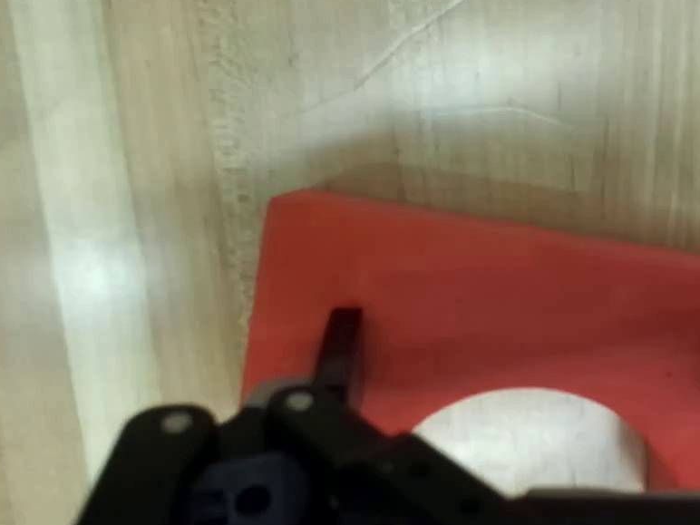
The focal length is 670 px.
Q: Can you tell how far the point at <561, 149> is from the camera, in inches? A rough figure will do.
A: 7 in.
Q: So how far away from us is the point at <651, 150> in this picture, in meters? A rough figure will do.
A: Estimated at 0.17 m.
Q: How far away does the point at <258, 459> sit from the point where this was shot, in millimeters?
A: 111 mm, roughly.
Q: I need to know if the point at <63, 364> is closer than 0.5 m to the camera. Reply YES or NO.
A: YES
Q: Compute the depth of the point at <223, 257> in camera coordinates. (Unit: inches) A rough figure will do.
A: That's 8 in.
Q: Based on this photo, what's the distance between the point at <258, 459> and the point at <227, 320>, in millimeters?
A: Around 95 mm, point to point.
